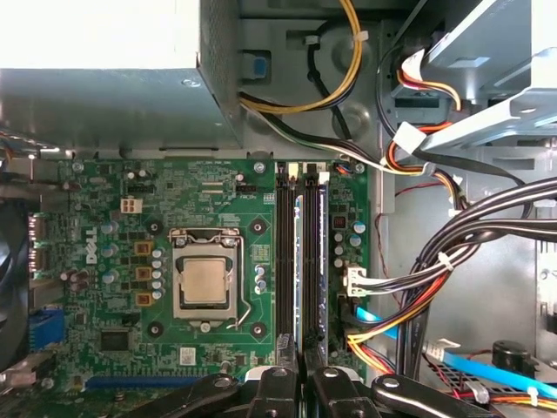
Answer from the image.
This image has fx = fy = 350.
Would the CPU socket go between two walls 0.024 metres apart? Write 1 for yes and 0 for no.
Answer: 0
